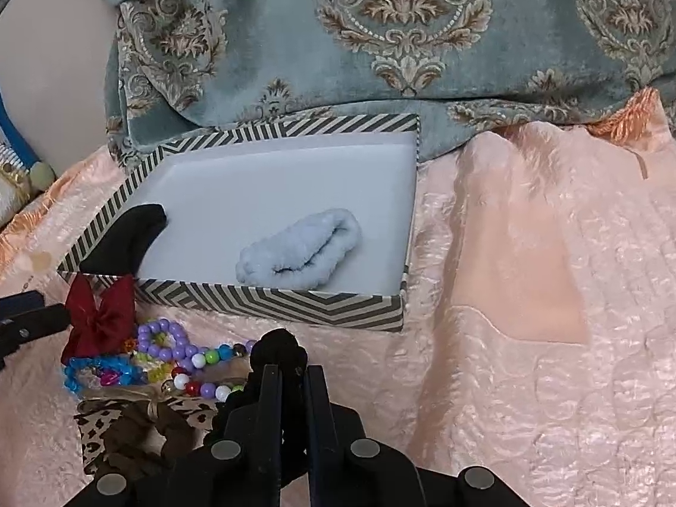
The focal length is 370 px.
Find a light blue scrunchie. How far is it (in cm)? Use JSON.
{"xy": [299, 257], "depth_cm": 23.1}
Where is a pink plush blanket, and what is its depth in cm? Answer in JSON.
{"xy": [573, 349], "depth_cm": 16.6}
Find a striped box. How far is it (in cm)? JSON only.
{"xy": [332, 309], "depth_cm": 21.8}
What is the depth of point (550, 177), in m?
0.250
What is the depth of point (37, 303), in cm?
24.2
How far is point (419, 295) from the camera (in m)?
0.231
